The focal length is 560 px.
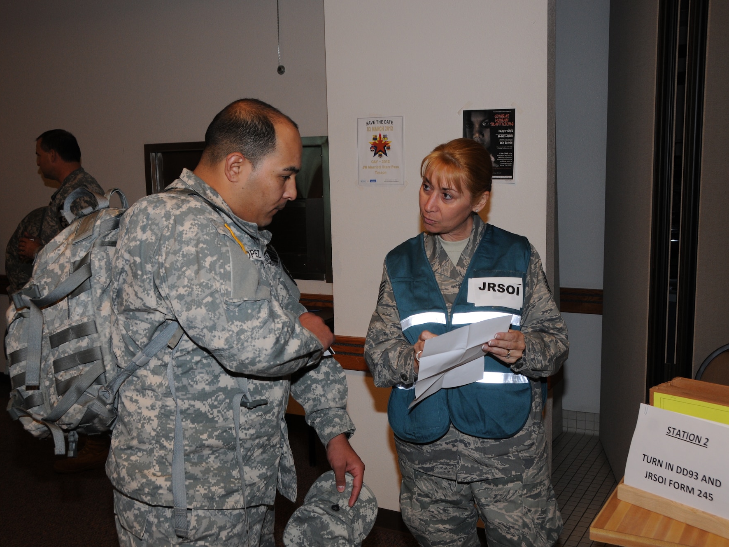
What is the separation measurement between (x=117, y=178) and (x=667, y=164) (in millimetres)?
4097

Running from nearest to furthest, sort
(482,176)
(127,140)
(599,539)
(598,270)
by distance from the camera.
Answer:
1. (599,539)
2. (482,176)
3. (598,270)
4. (127,140)

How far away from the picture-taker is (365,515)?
1.48 m

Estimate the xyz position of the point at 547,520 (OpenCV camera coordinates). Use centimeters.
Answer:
(58, 78, 178)

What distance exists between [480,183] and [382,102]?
1049mm

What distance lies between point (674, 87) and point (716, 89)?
0.54 ft

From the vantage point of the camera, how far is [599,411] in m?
4.04

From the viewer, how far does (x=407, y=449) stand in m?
1.88

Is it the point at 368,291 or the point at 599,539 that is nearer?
the point at 599,539

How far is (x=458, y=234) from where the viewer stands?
1886mm

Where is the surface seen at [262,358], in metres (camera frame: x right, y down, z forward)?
(-0.23, 0.19, 1.27)

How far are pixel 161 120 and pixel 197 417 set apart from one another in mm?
3676

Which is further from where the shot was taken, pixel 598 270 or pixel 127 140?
pixel 127 140

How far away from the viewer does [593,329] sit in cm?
399

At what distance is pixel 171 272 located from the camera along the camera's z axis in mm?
1263

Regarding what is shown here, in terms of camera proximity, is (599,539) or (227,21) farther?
(227,21)

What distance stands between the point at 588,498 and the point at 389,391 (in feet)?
4.54

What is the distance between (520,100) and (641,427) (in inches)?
60.6

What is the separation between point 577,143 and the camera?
3.87 m

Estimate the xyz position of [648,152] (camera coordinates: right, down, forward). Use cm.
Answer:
(134, -57, 263)

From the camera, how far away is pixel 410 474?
1.89 m

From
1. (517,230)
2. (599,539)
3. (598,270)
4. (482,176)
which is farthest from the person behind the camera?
(598,270)

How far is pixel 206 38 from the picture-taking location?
13.9ft
